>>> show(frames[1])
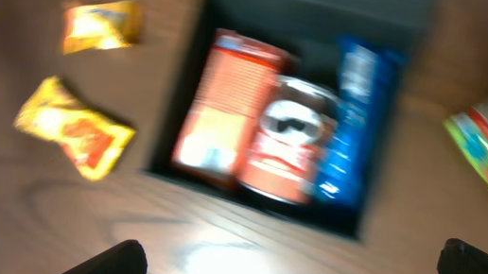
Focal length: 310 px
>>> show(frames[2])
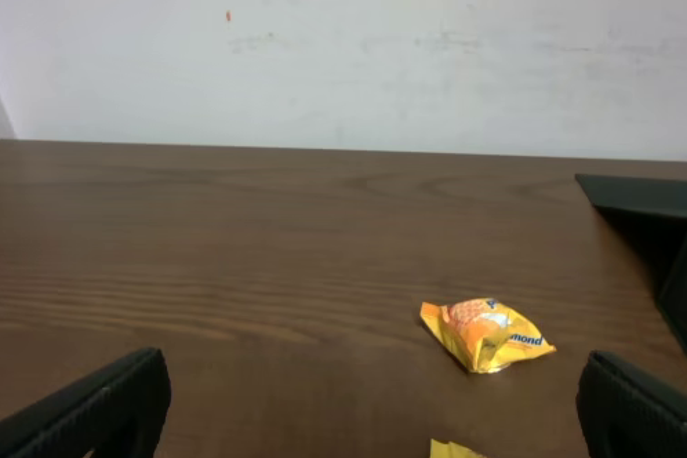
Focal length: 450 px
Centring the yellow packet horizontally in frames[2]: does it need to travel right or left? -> Left.
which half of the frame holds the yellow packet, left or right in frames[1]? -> Left.
